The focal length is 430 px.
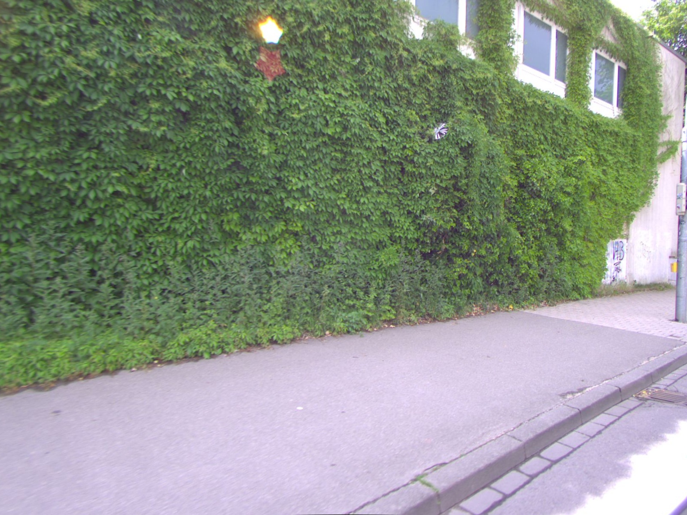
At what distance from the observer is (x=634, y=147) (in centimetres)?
1359

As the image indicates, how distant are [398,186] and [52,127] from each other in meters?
5.12

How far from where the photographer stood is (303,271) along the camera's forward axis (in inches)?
250

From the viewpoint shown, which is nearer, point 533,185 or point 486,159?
point 486,159

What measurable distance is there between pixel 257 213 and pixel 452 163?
391cm

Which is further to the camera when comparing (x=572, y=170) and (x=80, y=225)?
(x=572, y=170)

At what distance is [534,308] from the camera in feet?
30.1

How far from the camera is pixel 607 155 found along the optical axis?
12415 millimetres

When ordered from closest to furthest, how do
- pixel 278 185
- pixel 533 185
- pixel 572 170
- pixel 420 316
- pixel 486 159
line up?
pixel 278 185, pixel 420 316, pixel 486 159, pixel 533 185, pixel 572 170

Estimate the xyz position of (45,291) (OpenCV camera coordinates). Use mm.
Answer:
(-3149, 349, 4553)

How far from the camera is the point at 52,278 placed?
465cm

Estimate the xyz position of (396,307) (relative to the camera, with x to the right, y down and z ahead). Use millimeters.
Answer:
(914, 815, 7304)

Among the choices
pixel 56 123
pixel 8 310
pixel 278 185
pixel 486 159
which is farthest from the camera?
pixel 486 159

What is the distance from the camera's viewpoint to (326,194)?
6646 mm

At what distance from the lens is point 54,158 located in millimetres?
4730

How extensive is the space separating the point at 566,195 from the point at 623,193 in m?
4.40

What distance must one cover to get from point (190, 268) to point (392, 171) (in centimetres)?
379

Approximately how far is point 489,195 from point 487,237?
941 millimetres

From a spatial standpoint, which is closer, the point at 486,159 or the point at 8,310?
the point at 8,310

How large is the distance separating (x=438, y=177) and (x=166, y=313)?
16.9 feet

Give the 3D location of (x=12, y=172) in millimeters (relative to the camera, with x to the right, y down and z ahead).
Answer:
(-3501, -863, 4540)

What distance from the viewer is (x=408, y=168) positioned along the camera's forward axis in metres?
7.60

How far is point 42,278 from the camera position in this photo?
15.3 ft
